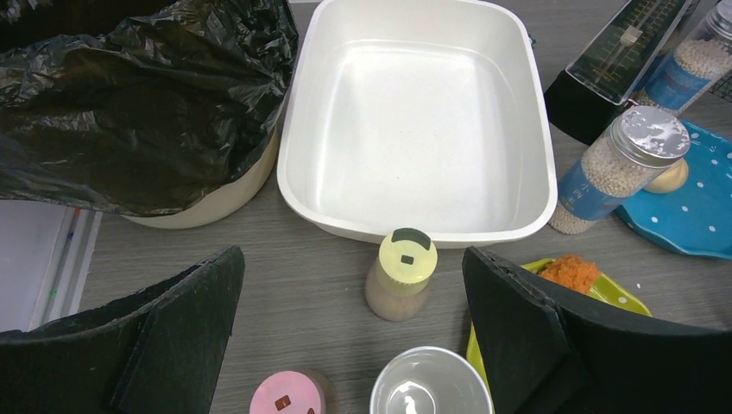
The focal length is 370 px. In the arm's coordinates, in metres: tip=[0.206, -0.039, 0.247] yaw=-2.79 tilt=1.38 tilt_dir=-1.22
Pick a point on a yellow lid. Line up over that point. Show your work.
Yellow lid: at (407, 250)
Spot straight below the gripper: (354, 348)
Error right in the image ≈ 0.041 m
Error up in the image ≈ 0.059 m
Image right, in the arm's axes = (cos(yaw), sin(yaw)) = (cos(-2.79), sin(-2.79)) = (-0.939, -0.344)
Image up, in the arm's axes = (-sin(yaw), cos(yaw)) = (0.344, -0.939)
Move = error right · image right + error up · image up = 0.041 · (-0.939, -0.344) + 0.059 · (0.344, -0.939) = (-0.018, -0.070) m
Target = tip + move = (0.206, -0.039) + (-0.018, -0.070) = (0.188, -0.109) m
Distance to move = √((-0.018)² + (-0.070)²) = 0.072 m
Already lined up (within 0.02 m)? 0.072 ≥ 0.02, so no
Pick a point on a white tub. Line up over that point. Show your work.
White tub: at (415, 150)
Spot straight below the gripper: (354, 348)
Error right in the image ≈ 0.073 m
Error up in the image ≈ 0.236 m
Image right, in the arm's axes = (cos(yaw), sin(yaw)) = (cos(-2.79), sin(-2.79)) = (-0.939, -0.344)
Image up, in the arm's axes = (-sin(yaw), cos(yaw)) = (0.344, -0.939)
Move = error right · image right + error up · image up = 0.073 · (-0.939, -0.344) + 0.236 · (0.344, -0.939) = (0.013, -0.247) m
Target = tip + move = (0.206, -0.039) + (0.013, -0.247) = (0.219, -0.286) m
Distance to move = √(0.013² + (-0.247)²) = 0.247 m
Already lined up (within 0.02 m)? 0.247 ≥ 0.02, so no
